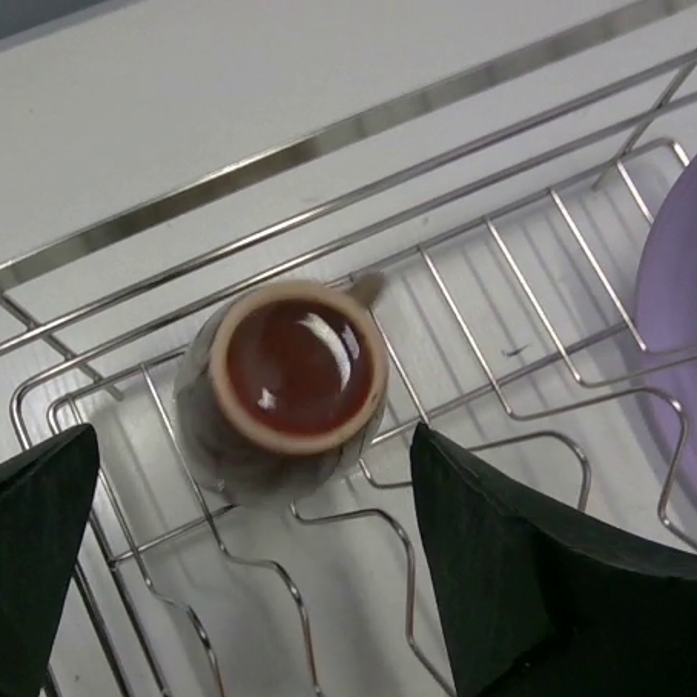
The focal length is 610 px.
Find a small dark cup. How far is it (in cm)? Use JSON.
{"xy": [283, 372], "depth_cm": 15.7}
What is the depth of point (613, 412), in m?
0.26
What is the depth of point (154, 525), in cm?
24.7
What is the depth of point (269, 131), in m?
0.28
